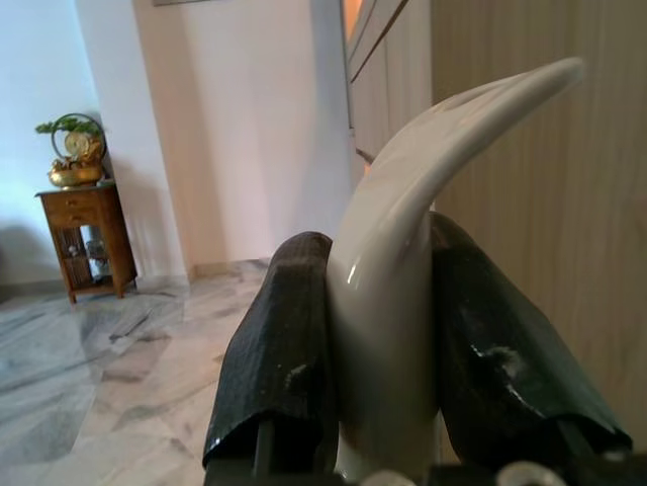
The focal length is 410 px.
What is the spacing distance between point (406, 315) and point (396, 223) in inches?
0.57

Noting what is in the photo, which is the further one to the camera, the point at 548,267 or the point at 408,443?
the point at 548,267

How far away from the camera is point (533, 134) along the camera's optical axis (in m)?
0.558

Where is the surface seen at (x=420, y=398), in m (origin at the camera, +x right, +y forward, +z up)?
(0.016, 0.068, -0.027)

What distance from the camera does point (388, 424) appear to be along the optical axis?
0.069 metres

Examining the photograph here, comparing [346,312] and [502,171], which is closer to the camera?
[346,312]

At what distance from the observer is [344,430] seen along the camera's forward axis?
0.237 ft

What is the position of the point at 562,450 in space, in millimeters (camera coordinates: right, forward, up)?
(40, 69, -35)

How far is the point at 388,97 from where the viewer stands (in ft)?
2.898

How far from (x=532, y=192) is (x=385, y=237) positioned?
0.591 meters

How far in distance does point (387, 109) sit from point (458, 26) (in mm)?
380

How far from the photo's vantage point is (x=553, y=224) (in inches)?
23.23

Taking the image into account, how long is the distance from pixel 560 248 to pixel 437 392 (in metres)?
0.624

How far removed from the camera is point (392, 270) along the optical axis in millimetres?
64

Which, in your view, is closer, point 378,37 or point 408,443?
point 408,443

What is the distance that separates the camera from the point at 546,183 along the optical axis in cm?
57.5

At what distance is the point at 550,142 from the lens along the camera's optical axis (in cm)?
56.0
